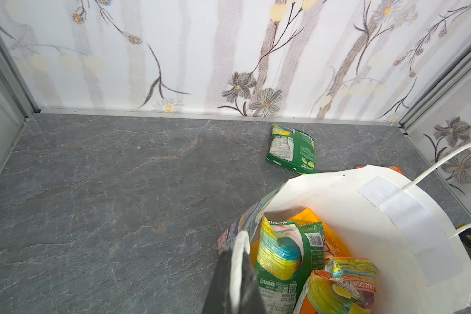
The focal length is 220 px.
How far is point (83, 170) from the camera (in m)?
0.44
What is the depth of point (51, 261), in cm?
33.9
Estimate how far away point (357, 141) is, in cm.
70.0
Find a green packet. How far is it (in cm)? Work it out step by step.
Location: (291, 153)
Edges: (270, 144), (314, 156)
Apparent span = sqrt((314 - 270)**2 + (156 - 144)**2) = 46 px
True span ~ 12.0 cm
Distance = focal length * true span / apparent span = 220 * 12.0 / 46 = 57.4 cm
